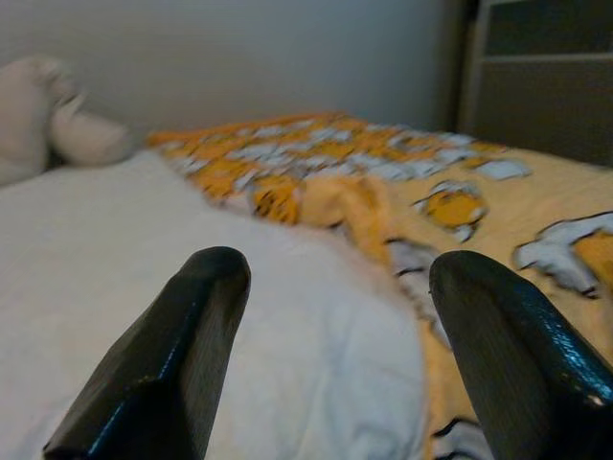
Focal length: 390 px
From the lens, pixel (x=583, y=344) is about 0.06 meters away.
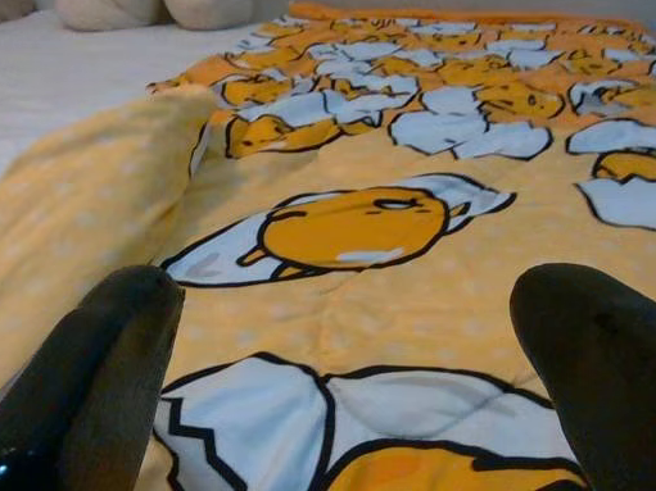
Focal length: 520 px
From the lens, pixel (x=475, y=21) is about 1.13 meters away.
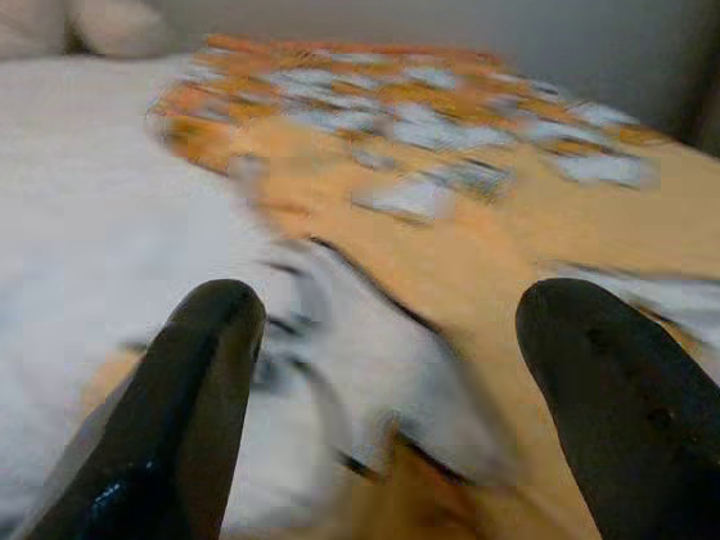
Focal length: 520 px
From the lens, pixel (x=581, y=205) is about 0.53 meters away.
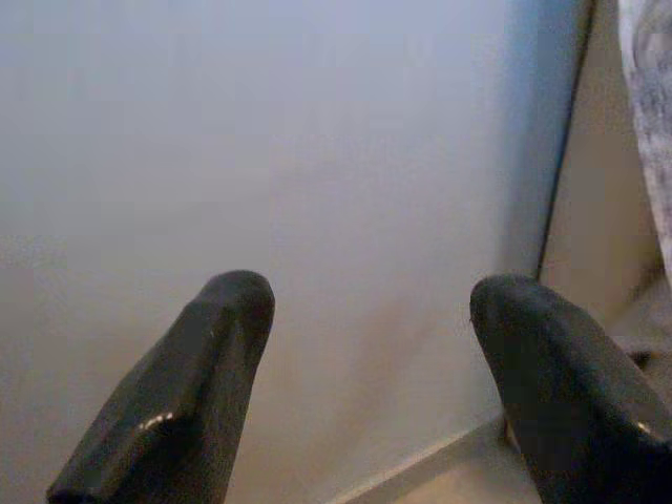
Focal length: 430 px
From the lens, pixel (x=373, y=69) is about 0.39 meters away.
